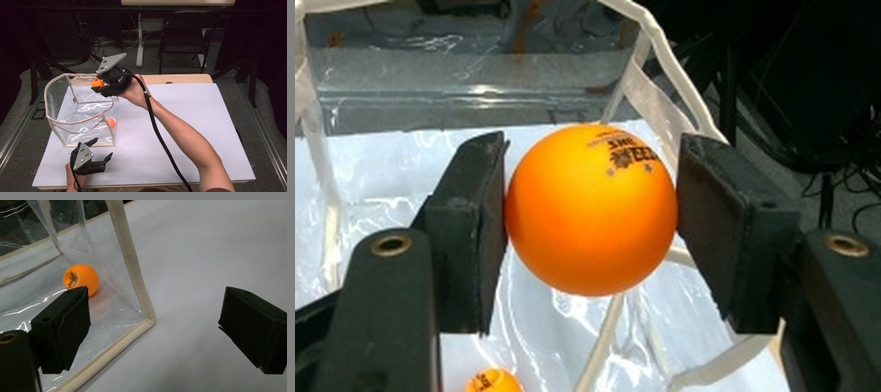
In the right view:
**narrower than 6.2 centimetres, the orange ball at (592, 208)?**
yes

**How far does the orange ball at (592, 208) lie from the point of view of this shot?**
approximately 3.0 inches

